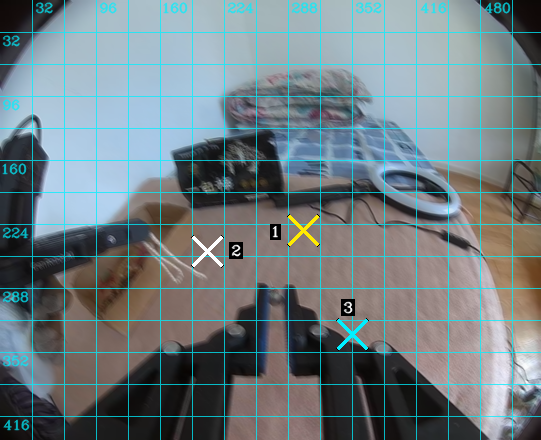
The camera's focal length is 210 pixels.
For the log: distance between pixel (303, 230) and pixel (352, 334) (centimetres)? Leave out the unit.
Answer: 20.6
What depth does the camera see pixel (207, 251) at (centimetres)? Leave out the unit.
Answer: 36.6
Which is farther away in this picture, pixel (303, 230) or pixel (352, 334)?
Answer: pixel (303, 230)
